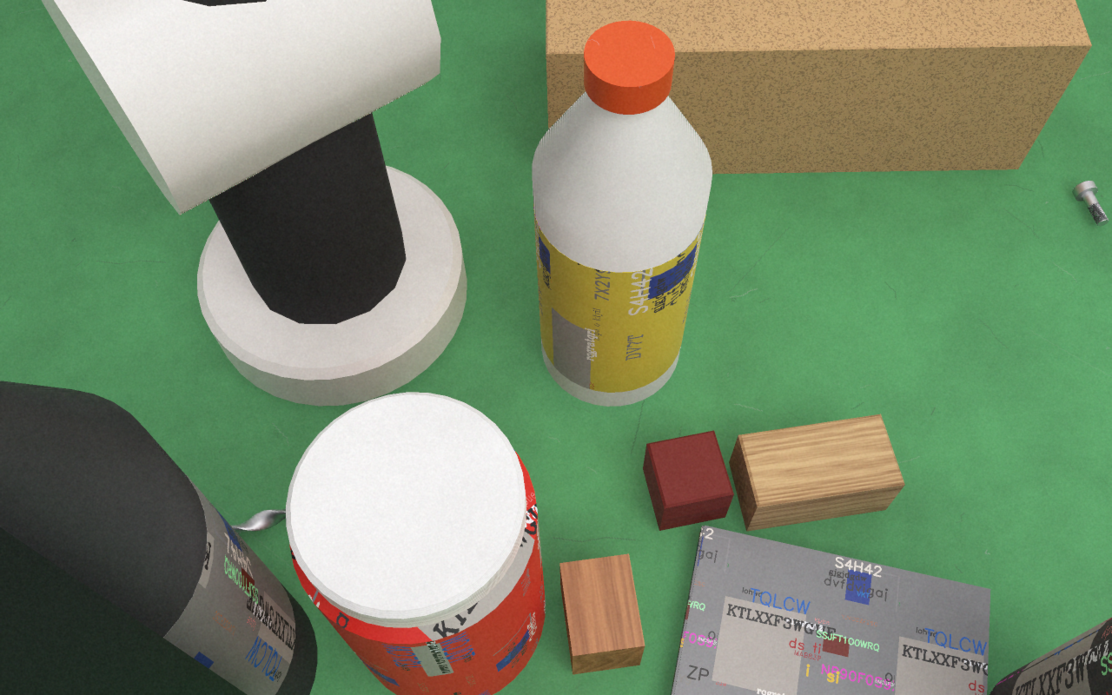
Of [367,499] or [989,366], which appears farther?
[989,366]

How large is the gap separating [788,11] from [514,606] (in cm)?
31.4

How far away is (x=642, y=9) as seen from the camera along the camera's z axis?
0.490 m

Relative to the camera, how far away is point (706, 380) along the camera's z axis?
1.623 ft

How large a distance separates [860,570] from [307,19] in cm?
31.1

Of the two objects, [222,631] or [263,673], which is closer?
[222,631]

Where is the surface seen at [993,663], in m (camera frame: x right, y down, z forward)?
(0.184, 0.133, 0.427)

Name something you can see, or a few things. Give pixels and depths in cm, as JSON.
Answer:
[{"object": "bottle", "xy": [618, 221], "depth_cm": 36.5}, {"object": "bolt", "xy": [1090, 201], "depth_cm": 53.4}]

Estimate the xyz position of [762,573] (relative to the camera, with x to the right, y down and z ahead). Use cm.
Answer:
(8.9, 9.7, 43.6)

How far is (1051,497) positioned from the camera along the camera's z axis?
0.463 m

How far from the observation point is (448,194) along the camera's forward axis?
55.3cm

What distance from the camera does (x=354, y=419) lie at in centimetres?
33.5

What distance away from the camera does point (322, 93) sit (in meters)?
0.342

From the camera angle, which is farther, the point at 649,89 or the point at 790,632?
the point at 790,632

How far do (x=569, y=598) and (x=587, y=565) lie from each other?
0.016m

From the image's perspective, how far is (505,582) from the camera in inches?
12.78

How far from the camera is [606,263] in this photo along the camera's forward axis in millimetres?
383

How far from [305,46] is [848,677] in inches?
12.54
